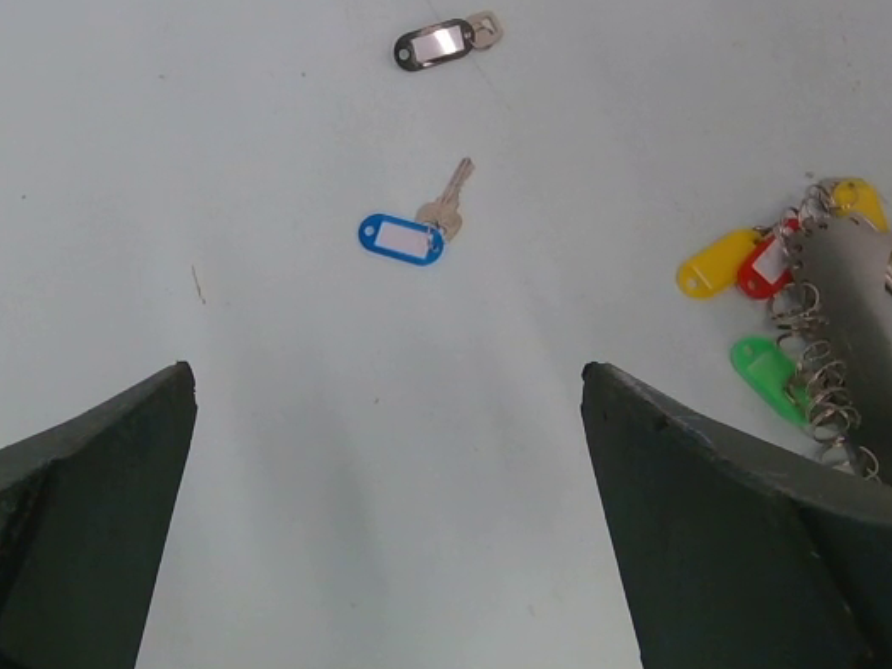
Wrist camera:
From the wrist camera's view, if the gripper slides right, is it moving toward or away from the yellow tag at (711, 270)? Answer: Toward.
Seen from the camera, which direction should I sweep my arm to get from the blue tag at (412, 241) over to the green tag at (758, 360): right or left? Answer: Right.
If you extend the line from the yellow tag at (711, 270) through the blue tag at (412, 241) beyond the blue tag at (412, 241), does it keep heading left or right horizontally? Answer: Left.
